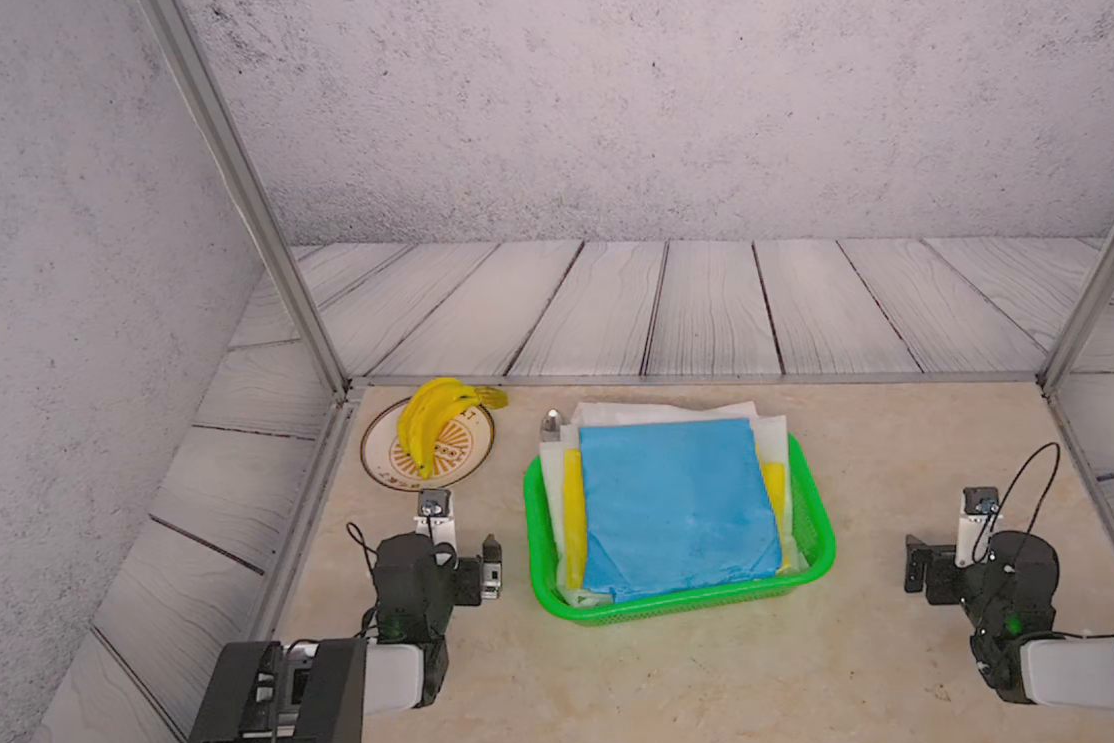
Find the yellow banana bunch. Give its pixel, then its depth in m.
(432, 402), 1.124 m
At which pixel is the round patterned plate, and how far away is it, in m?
(464, 445), 1.146 m
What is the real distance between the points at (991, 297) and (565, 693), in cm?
85.1
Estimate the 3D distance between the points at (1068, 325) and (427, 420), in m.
0.99
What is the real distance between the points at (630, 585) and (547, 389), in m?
0.47
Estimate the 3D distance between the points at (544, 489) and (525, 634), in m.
0.18
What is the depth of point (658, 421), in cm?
101.7
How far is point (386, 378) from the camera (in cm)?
127.5
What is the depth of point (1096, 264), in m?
1.10
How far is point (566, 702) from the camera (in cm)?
90.1
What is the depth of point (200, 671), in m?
0.91
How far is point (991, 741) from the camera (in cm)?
86.2
